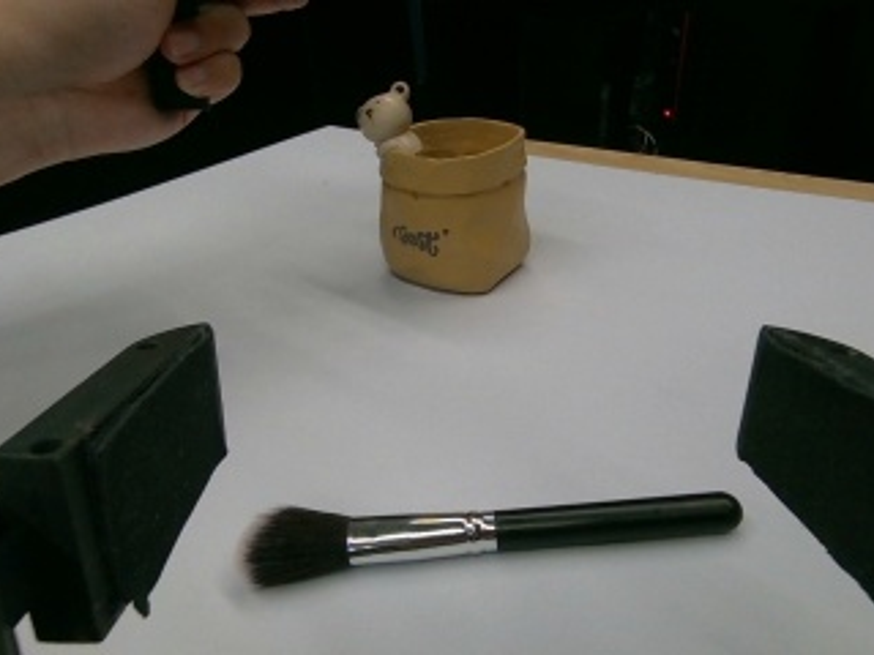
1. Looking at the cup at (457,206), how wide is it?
Maybe 3.0 inches.
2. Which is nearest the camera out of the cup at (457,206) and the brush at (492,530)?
It looks like the brush is nearer.
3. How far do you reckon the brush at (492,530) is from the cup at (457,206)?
Roughly 6.6 inches.
